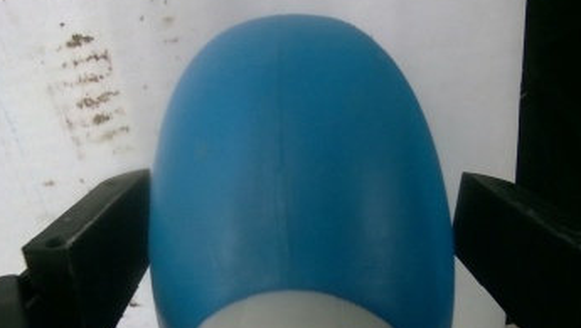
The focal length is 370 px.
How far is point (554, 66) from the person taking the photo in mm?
241

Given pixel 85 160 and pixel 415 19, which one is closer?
pixel 415 19

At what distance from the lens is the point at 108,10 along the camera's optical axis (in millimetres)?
197

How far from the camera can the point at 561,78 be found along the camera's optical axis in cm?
24.4

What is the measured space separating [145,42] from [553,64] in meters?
0.249

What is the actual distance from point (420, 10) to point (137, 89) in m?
0.160

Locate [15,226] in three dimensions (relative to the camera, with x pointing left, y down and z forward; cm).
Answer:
(19.1, 4.3, 24.0)

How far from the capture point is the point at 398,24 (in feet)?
0.642

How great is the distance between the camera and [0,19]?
20.0cm

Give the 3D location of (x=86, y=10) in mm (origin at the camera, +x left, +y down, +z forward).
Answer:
(113, -85, 197)

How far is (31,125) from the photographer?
0.218m

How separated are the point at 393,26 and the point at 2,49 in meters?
0.222

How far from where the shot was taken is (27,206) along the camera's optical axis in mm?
235

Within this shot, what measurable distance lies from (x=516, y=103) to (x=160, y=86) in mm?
198

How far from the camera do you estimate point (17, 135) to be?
0.724ft

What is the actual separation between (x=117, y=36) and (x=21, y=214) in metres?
0.143

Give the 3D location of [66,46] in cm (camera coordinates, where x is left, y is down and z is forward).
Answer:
(12.9, -6.8, 20.4)

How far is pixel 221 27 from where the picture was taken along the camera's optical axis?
0.198m

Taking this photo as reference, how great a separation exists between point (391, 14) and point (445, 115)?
62 millimetres

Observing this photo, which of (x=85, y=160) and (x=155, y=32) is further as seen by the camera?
(x=85, y=160)

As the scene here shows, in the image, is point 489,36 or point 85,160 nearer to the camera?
point 489,36
